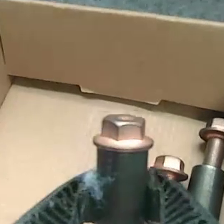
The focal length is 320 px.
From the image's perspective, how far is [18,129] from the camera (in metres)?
0.20

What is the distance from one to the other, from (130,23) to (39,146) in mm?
87

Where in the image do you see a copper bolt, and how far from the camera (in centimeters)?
(122, 132), 10.6 centimeters

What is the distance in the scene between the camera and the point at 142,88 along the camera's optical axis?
18.7 centimetres

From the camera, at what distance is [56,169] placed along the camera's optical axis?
0.599 feet

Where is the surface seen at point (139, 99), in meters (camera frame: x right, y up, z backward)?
(0.017, 0.008, -0.192)

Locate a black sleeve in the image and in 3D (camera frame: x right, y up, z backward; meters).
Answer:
(120, 195), at (0.003, -0.028, -0.109)

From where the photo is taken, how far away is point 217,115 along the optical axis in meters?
0.19

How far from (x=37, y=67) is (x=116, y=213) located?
0.12 metres

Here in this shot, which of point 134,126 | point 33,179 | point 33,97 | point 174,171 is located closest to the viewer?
point 134,126

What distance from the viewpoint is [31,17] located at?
0.18m

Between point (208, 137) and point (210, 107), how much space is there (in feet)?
0.07

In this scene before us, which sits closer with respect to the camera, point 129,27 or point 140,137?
point 140,137

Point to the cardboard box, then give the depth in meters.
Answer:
[128,52], 0.175 meters

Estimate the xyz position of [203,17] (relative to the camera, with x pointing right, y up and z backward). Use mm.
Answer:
(65, 67, -228)

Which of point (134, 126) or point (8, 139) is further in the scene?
point (8, 139)

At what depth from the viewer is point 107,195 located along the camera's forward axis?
0.361ft

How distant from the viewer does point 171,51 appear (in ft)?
0.55

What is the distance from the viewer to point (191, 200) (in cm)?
10.5

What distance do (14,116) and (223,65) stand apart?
0.415 feet
